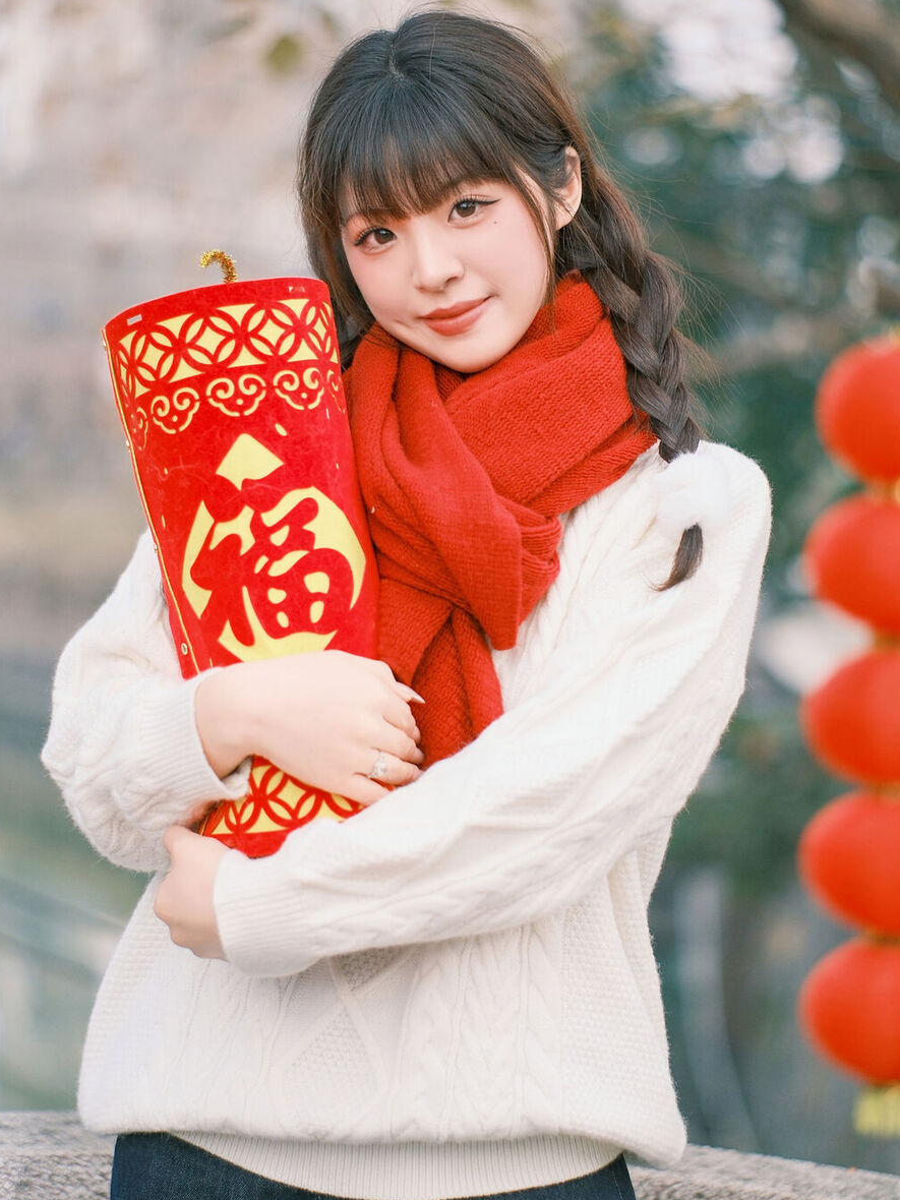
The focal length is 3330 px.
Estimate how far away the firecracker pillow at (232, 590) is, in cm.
210.0
